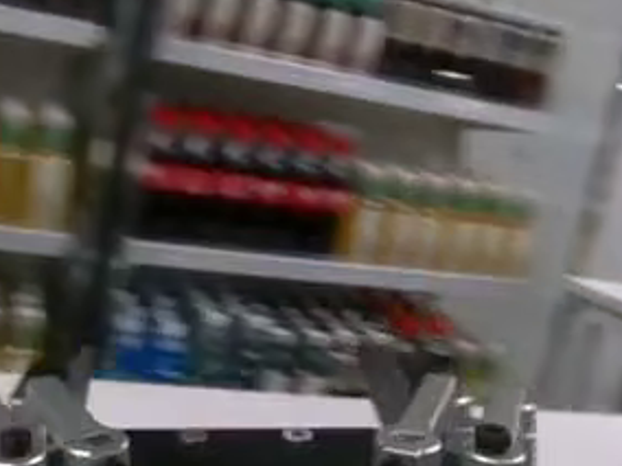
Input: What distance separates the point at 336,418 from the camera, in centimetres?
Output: 60
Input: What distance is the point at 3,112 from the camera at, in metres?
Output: 1.16
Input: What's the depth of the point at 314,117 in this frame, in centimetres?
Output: 173
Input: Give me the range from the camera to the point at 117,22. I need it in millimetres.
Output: 1090
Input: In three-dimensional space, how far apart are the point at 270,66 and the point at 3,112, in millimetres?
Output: 481
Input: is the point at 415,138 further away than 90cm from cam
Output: Yes.
